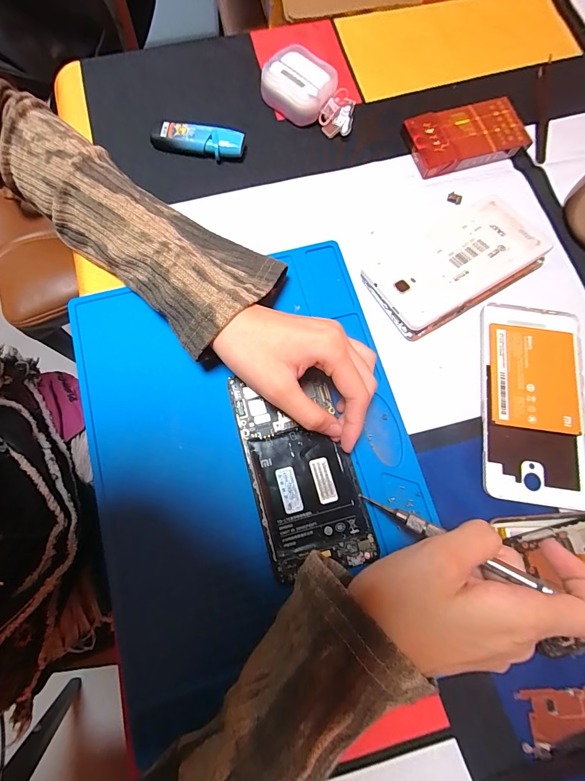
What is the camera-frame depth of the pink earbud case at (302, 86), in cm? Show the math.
Edges: (262, 67), (352, 126)
Physical size parallel to the image plane ≈ 9.9 cm
Size in pixels = √((352 - 262)² + (126 - 67)²) = 108 px
Focal length ≈ 350 px
Depth = focal length · physical size / size in pixels = 350 · 9.9 / 108 = 32.1 cm
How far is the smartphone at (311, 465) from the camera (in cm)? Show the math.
Edges: (237, 378), (290, 584)
Physical size parallel to the image plane ≈ 15.1 cm
Size in pixels = √((290 - 237)² + (584 - 378)²) = 213 px
Depth = focal length · physical size / size in pixels = 350 · 15.1 / 213 = 24.8 cm
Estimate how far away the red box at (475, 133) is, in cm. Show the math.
Edges: (410, 150), (522, 123)
Physical size parallel to the image plane ≈ 10.6 cm
Size in pixels = √((522 - 410)² + (150 - 123)²) = 115 px
Depth = focal length · physical size / size in pixels = 350 · 10.6 / 115 = 32.3 cm
